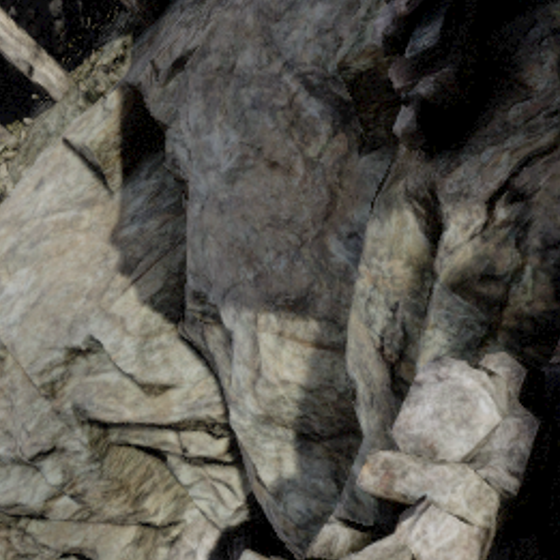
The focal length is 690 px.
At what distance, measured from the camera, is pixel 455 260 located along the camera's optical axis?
2338mm

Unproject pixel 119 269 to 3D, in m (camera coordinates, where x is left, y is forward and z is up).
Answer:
(1.90, 8.00, 0.09)

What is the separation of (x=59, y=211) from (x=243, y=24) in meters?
3.93

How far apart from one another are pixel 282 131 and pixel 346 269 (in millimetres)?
1361

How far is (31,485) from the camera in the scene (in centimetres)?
902

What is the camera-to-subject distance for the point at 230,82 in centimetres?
615

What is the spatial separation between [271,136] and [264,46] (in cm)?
74

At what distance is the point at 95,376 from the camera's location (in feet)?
26.3

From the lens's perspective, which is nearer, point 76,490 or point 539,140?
point 539,140

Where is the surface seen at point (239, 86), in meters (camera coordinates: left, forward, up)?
(0.36, 5.87, 1.48)

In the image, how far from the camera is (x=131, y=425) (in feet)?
27.1

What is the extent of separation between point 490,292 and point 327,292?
2.51 meters

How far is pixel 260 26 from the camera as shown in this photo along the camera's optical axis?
19.1 ft

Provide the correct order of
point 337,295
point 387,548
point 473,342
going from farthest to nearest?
point 337,295, point 473,342, point 387,548

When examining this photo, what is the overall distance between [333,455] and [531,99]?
2917mm

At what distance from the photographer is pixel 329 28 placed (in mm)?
5052

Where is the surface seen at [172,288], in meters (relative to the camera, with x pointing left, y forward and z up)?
(1.21, 7.62, -0.13)

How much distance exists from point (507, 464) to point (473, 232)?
3.89 feet

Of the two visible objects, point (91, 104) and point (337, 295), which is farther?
point (91, 104)

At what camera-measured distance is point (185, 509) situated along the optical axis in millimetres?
8966

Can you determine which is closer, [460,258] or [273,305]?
[460,258]

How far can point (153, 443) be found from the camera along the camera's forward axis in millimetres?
8101

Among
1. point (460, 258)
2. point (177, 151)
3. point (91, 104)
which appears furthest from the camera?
point (91, 104)
